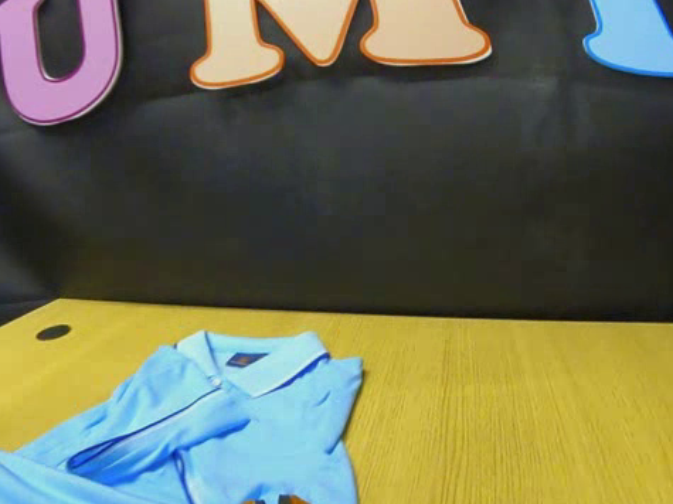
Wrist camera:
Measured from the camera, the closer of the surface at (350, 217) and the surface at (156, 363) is the surface at (156, 363).
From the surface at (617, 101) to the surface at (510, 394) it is 39.9 cm.
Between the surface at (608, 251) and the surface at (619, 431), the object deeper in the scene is the surface at (608, 251).
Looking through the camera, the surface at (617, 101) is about 43.8 cm away.
